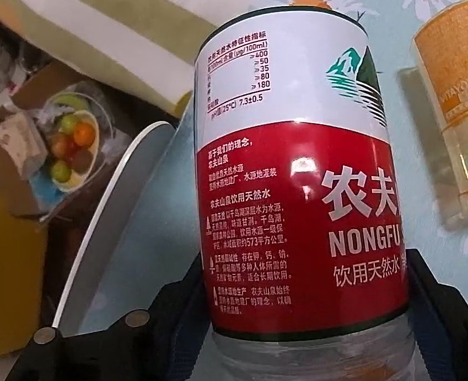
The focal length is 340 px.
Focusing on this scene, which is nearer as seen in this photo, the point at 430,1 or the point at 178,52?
the point at 430,1

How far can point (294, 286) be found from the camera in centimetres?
7.2

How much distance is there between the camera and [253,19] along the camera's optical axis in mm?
86

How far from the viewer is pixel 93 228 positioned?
0.10 m

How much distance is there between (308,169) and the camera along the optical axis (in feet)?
0.25

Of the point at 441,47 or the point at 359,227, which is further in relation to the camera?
the point at 441,47

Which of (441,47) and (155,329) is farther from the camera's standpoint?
(441,47)

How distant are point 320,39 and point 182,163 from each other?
0.254 ft

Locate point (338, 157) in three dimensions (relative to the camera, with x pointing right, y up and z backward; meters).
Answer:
(0.025, 0.008, -0.077)

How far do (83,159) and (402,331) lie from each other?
0.82 metres

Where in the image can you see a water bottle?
(298, 182)

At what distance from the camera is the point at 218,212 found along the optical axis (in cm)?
8.4

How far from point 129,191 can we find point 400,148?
4.49 inches

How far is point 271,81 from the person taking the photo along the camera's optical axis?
0.08 metres

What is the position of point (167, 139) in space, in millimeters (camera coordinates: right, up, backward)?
(-26, 19, -130)

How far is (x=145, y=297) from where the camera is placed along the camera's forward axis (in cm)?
12.5

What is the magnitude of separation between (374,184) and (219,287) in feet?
0.15

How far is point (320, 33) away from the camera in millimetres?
84
